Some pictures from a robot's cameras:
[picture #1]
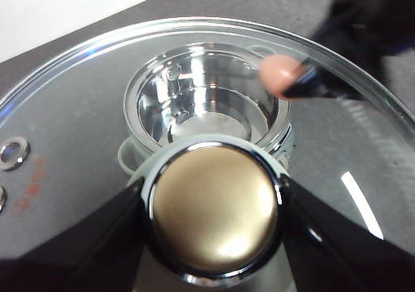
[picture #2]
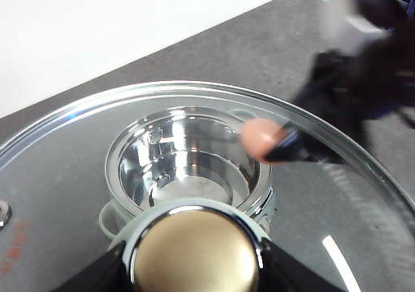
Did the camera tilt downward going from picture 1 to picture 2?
no

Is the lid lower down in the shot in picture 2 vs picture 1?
yes

